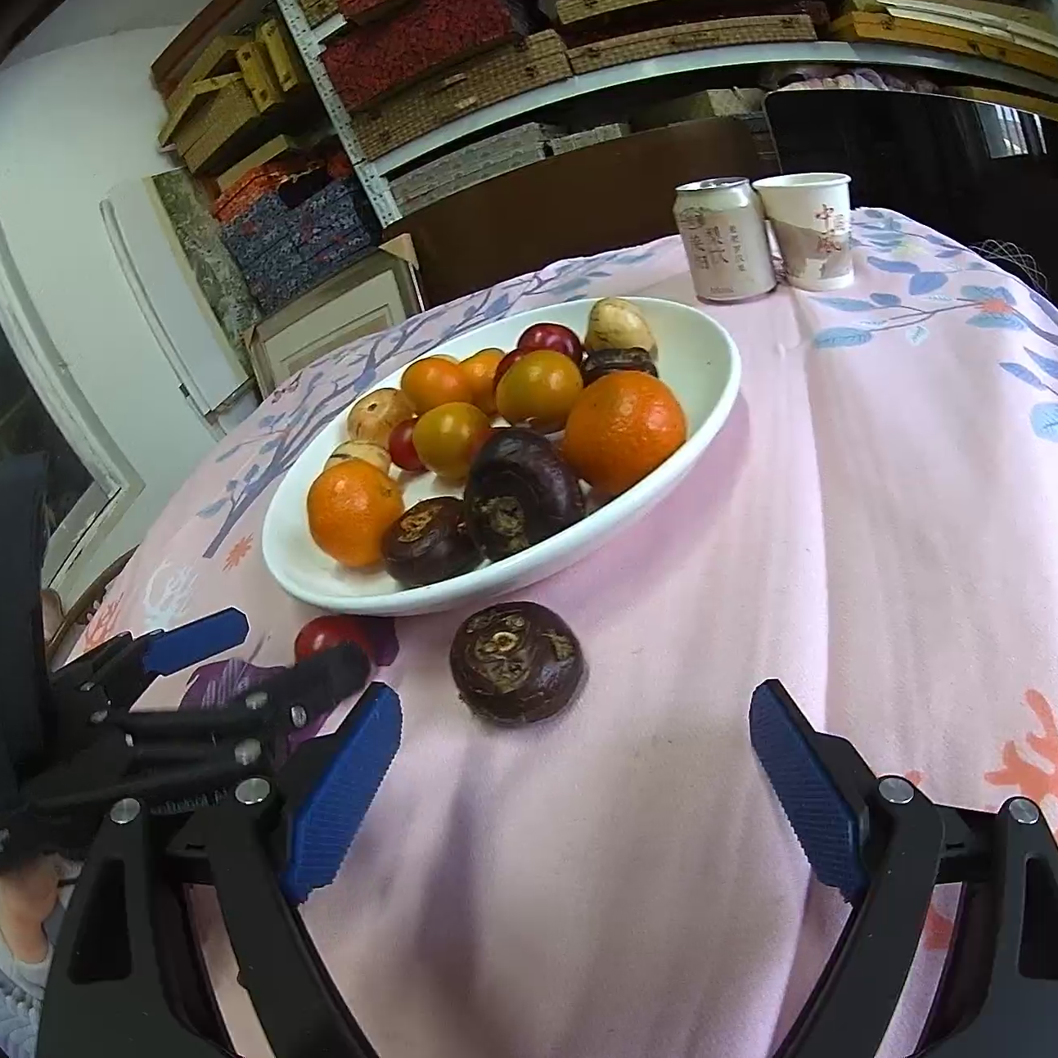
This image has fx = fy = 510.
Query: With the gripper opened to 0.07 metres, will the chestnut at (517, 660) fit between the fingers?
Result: Yes.
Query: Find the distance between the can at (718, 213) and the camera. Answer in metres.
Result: Roughly 0.275 metres.
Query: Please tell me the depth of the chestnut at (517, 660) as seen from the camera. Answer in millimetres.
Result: Roughly 144 millimetres.
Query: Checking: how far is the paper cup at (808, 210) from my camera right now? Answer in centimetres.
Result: Roughly 25.4 centimetres.
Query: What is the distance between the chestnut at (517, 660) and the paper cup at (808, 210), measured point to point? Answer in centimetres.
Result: Roughly 33.2 centimetres.
